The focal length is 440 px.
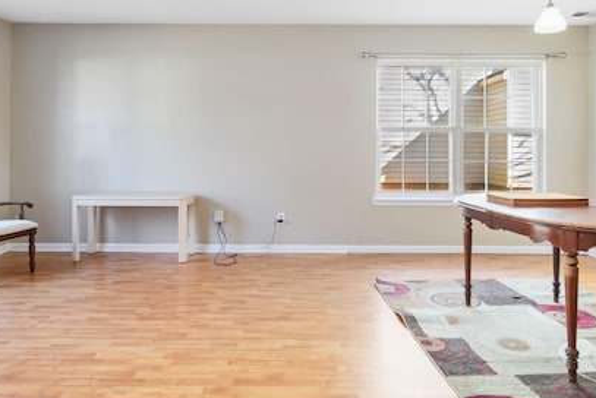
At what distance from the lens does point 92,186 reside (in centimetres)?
464

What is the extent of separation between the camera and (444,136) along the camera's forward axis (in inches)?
186

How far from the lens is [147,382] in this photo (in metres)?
2.11

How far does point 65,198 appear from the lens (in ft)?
15.3

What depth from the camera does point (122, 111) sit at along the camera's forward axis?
4.58 m

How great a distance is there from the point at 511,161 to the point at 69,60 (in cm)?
484

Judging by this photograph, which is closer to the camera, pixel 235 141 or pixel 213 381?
pixel 213 381

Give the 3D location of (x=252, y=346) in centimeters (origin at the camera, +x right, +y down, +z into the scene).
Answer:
(-25, 80, 251)

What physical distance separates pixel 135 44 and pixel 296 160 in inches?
82.5

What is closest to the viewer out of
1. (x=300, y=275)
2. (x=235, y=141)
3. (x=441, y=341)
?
(x=441, y=341)

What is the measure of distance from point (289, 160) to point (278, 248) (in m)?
0.94

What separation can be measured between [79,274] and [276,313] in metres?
1.97

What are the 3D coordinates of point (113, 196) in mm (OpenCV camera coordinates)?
(-1772, -34, 4216)

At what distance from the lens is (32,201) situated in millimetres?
4693

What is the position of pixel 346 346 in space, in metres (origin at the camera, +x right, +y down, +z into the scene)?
(0.27, 0.80, 2.50)

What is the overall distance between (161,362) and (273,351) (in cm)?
57

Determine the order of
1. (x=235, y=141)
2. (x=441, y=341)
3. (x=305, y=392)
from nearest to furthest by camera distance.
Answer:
(x=305, y=392)
(x=441, y=341)
(x=235, y=141)

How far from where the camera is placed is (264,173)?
15.2 ft

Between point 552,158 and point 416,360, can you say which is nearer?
point 416,360

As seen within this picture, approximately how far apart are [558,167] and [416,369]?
3.44m

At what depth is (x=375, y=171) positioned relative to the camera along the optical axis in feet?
15.3

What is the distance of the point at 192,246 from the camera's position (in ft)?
15.3

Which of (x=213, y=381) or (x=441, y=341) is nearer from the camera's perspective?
(x=213, y=381)
